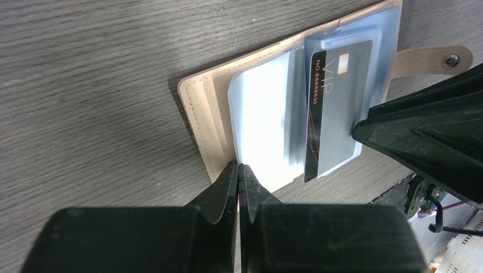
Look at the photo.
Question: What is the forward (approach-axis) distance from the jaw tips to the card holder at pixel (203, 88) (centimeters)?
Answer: 1.4 centimeters

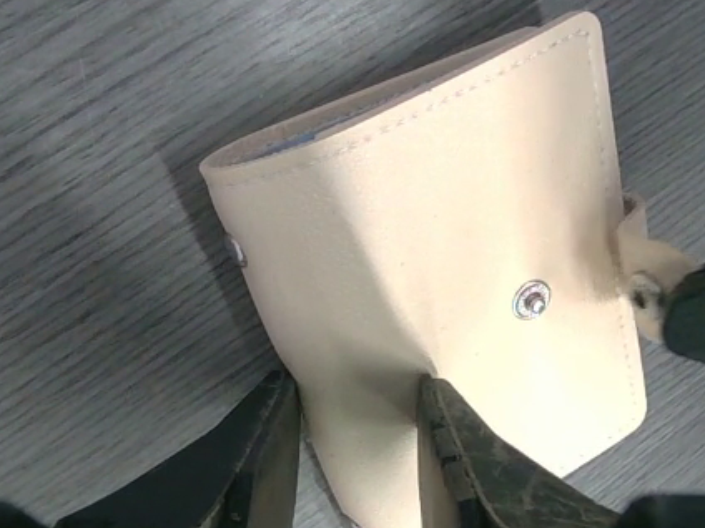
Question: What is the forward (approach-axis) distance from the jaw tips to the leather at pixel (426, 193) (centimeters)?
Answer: 1.3 centimeters

